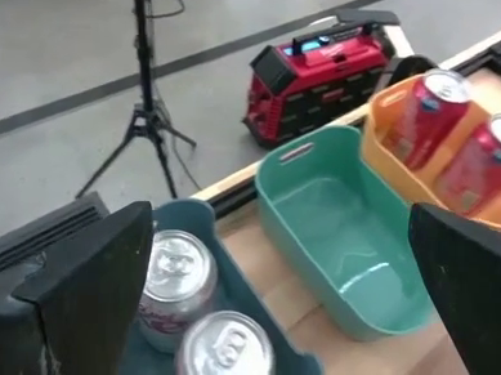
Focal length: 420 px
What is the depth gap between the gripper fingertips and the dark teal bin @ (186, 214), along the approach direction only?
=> 25.0 centimeters
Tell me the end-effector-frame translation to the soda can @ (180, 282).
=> left 5.6 centimeters / down 13.4 centimeters / forward 14.6 centimeters
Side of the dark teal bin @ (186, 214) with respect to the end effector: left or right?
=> left
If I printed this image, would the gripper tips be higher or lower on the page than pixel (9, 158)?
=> lower
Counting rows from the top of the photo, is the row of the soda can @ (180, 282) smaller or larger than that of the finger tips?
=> larger
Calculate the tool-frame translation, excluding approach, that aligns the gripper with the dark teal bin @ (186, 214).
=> left 6.7 centimeters / down 13.8 centimeters
